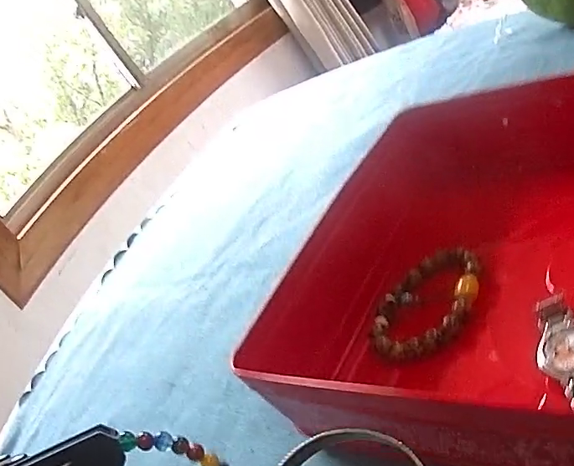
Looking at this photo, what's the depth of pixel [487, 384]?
Approx. 224 mm.
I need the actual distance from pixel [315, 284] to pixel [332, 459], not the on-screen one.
Approx. 99 mm.
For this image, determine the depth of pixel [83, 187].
Approx. 1534 mm.
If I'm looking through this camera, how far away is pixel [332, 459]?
Approx. 251 mm.
